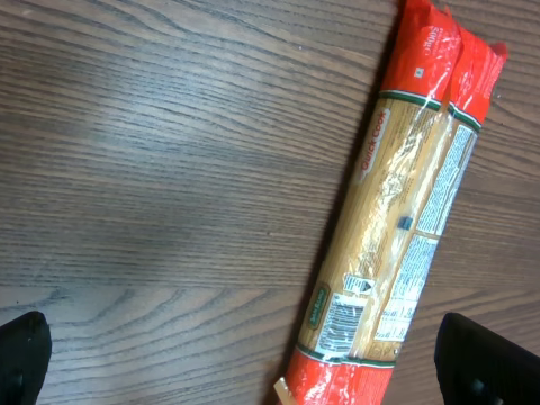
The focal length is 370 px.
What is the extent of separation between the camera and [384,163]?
238mm

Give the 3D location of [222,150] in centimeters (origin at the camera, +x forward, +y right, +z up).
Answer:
(21.5, -2.9, 3.1)

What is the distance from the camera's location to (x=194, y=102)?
20.2 cm

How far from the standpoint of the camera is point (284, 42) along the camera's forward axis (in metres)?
0.218

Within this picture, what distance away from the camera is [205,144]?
21.0 centimetres

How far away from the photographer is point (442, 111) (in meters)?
0.237

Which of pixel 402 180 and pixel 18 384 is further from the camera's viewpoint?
pixel 402 180

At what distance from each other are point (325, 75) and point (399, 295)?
0.521 ft

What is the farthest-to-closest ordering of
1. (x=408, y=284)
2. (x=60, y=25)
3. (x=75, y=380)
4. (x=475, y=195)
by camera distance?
1. (x=475, y=195)
2. (x=408, y=284)
3. (x=75, y=380)
4. (x=60, y=25)

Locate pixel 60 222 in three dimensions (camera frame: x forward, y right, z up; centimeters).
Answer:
(18.4, -11.2, -1.0)

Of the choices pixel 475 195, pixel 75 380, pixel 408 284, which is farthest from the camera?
pixel 475 195

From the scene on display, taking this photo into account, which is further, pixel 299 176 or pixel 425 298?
pixel 425 298

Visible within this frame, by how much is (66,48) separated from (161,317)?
160 millimetres

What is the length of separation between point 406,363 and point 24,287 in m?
0.311

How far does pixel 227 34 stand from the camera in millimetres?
203

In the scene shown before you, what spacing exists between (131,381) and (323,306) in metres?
0.134

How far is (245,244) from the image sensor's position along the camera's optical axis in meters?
0.237

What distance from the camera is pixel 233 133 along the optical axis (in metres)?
0.216

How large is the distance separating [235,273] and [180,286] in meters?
0.037

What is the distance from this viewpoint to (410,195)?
24.5cm

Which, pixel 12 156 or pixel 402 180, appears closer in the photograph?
pixel 12 156

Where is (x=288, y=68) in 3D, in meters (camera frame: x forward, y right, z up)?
(0.223, 0.011, 0.081)

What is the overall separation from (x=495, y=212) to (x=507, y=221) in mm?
22
